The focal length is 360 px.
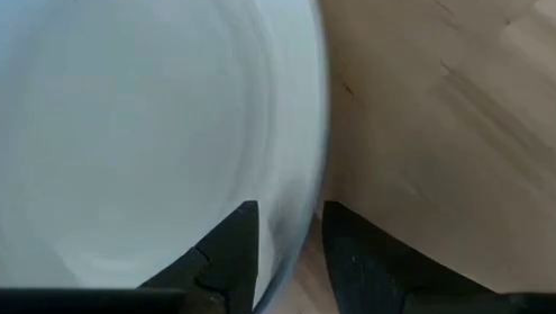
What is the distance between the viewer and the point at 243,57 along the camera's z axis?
12.3 cm

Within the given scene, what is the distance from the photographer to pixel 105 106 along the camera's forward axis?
0.150 meters

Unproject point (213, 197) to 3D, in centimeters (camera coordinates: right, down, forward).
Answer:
(-2.3, 1.4, 12.7)

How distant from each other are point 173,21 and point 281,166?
0.232ft

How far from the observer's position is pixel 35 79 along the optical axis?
0.168m

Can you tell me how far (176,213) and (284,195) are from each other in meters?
0.046

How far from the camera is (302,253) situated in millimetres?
118

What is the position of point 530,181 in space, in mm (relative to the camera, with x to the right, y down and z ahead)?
(64, 6, 94)

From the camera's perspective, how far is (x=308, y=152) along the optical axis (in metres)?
0.109

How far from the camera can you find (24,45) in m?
0.169

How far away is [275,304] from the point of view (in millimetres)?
121

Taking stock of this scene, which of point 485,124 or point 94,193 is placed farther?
point 94,193

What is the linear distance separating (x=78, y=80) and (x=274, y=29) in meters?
0.097

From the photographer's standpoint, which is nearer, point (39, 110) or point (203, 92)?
point (203, 92)

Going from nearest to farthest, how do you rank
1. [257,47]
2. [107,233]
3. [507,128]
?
[507,128] < [257,47] < [107,233]

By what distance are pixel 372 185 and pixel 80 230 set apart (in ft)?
0.408

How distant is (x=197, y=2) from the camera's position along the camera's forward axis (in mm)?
131

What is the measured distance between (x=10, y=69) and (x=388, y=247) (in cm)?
19.2

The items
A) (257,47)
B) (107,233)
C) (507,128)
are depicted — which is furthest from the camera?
(107,233)

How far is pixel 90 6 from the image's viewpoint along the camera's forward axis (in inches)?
6.07

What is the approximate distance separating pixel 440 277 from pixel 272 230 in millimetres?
57

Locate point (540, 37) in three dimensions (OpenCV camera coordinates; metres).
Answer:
(0.067, -0.030, 0.094)

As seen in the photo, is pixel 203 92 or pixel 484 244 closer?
pixel 484 244
